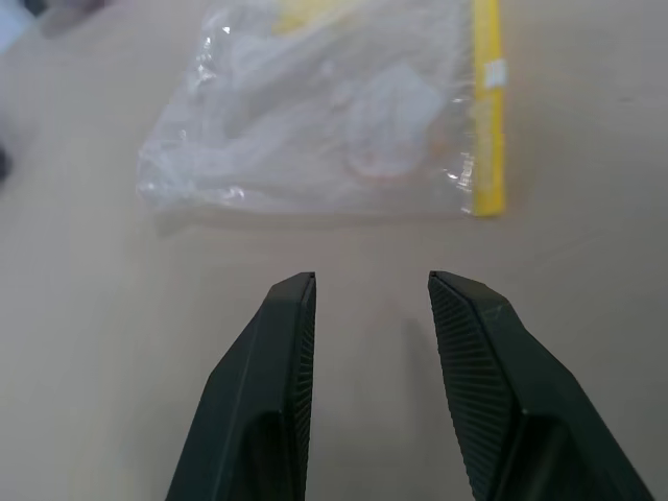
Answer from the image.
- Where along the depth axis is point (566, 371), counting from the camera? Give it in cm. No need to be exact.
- Estimated at 6 centimeters.
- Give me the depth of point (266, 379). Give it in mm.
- Point (266, 379) sits about 62 millimeters away.
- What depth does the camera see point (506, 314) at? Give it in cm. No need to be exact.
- 7 centimeters, roughly.
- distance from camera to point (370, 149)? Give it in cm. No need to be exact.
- Its depth is about 16 centimeters.
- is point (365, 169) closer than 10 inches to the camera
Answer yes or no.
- Yes.
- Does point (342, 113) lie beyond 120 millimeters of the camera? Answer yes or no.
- Yes.
